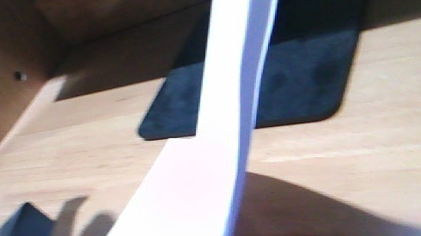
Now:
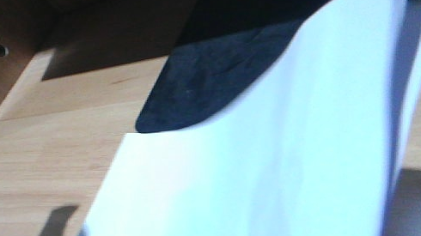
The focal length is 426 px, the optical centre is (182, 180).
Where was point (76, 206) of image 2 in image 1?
[86, 197]
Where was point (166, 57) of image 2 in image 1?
[164, 79]
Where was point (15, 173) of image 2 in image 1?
[30, 177]
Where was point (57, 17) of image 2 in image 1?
[67, 49]
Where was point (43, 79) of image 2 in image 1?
[55, 100]
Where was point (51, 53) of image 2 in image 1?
[62, 79]
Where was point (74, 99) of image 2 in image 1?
[83, 114]
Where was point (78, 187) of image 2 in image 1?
[87, 182]
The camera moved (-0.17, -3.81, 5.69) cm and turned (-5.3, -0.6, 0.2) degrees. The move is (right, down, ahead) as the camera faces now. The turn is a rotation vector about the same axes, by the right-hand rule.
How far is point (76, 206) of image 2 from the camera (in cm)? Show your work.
Same point in image 1: (86, 197)
Lens distortion: small
Without the rotation = (86, 197) rotated by (5.3, 0.6, -0.2) degrees = (91, 158)
Disparity in y = 158 − 206 = -48 px
Pixels from centre = 158 − 180 = -22 px
Depth = (focal length × move down − pixels from centre × move ahead) / disparity = (426 × (-3.81) − (-22) × 5.69) / (-48) = (-1623.06 − (-125.18)) / (-48) = -1497.88 / (-48) = 31.2 cm
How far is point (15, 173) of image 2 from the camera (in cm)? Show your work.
Same point in image 1: (30, 177)
Lens distortion: small
Without the rotation = (30, 177) rotated by (5.3, 0.6, -0.2) degrees = (34, 138)
Disparity in y = 138 − 173 = -35 px
Pixels from centre = 138 − 180 = -42 px
Depth = (focal length × move down − pixels from centre × move ahead) / disparity = (426 × (-3.81) − (-42) × 5.69) / (-35) = (-1623.06 − (-238.98)) / (-35) = -1384.08 / (-35) = 39.5 cm
